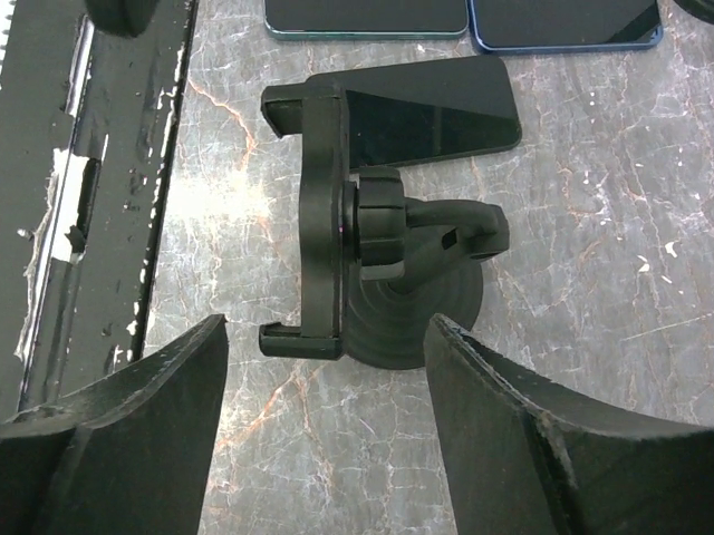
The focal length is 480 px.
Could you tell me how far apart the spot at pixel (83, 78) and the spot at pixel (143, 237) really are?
Roughly 11.6 cm
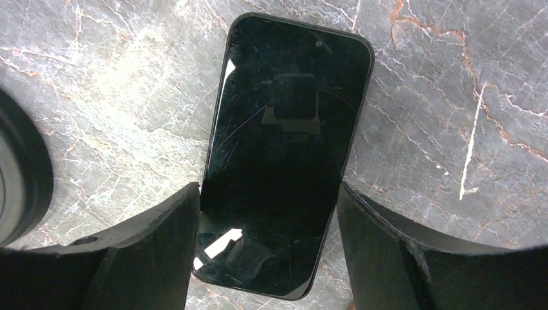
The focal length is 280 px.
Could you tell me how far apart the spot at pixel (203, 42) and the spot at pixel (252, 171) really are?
Roughly 7.0 cm
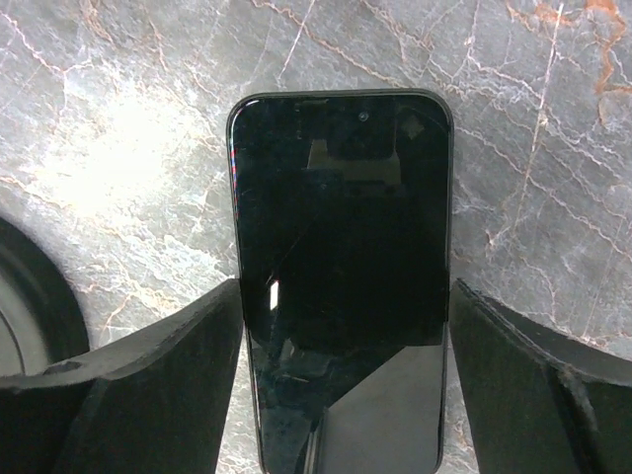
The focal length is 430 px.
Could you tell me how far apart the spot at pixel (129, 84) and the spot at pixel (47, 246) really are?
Roughly 6.4 cm
